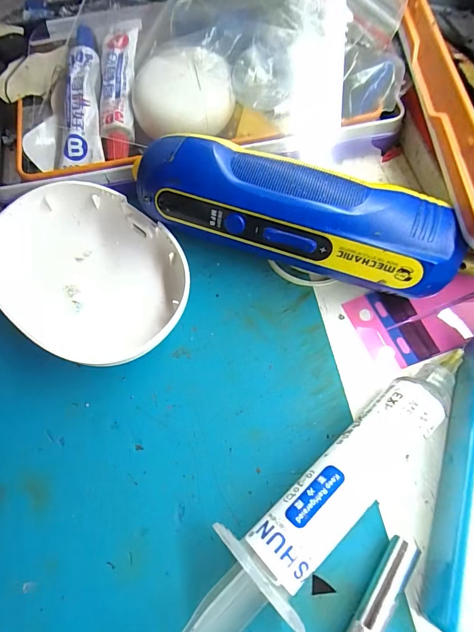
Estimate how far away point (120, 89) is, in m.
0.171
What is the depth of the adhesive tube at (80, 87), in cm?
17.6
